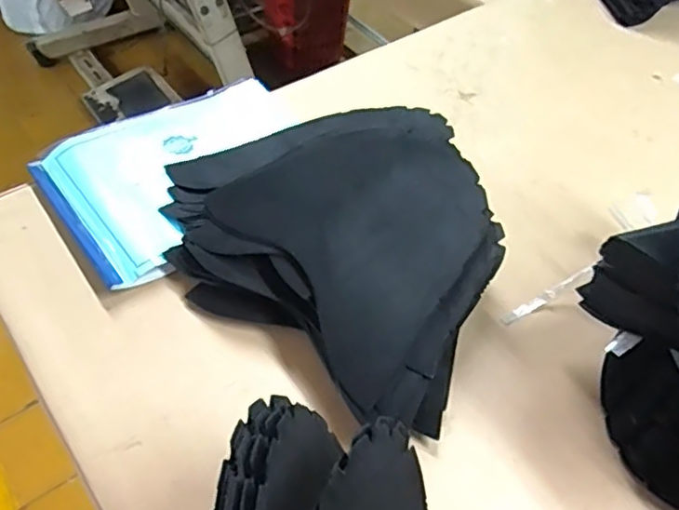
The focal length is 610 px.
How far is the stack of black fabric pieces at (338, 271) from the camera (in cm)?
59.8
